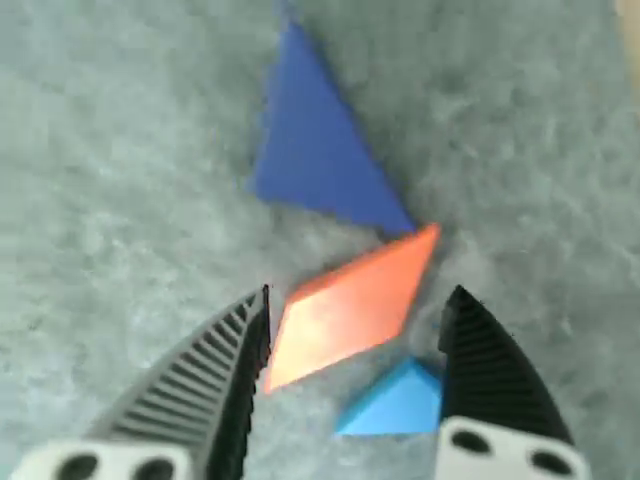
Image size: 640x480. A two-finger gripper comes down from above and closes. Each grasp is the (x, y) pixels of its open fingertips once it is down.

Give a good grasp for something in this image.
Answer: [[218, 156], [461, 254]]

